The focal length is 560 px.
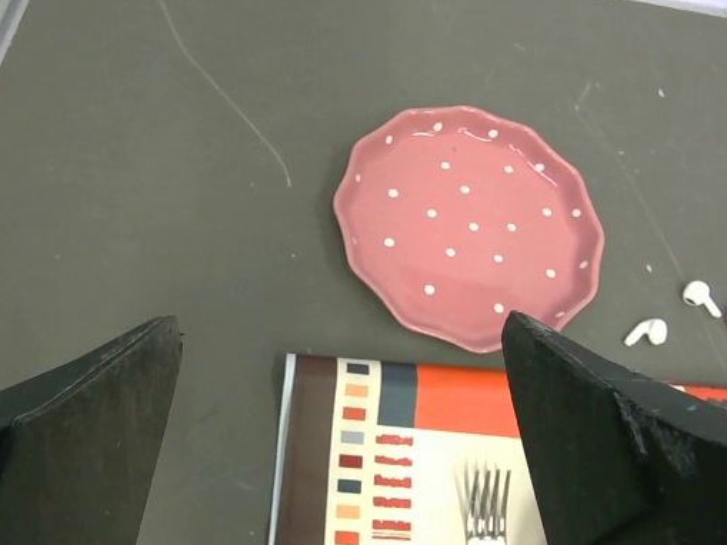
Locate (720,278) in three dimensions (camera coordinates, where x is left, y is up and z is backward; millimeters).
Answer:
(-278, -5, -447)

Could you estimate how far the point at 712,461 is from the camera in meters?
0.068

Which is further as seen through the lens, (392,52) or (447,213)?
(392,52)

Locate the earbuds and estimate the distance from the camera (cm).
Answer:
(700, 296), 42.9 cm

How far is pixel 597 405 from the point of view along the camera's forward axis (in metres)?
0.097

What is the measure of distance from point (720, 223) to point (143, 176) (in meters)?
0.460

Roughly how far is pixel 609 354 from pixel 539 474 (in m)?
0.309

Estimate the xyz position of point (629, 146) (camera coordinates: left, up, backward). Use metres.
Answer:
(-0.228, 0.109, -0.486)

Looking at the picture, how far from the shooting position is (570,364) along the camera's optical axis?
11.0 cm

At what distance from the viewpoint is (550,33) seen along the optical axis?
526 mm

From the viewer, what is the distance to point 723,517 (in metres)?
0.066

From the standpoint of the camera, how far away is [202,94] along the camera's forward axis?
43.1 centimetres

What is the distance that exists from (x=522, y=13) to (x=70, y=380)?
1.800 ft

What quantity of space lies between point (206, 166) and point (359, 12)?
0.698 ft

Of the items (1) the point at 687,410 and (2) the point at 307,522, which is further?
(2) the point at 307,522

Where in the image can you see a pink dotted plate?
(472, 221)

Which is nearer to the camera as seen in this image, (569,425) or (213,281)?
(569,425)

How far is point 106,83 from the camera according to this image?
420mm

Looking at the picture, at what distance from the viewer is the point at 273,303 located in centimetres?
37.4
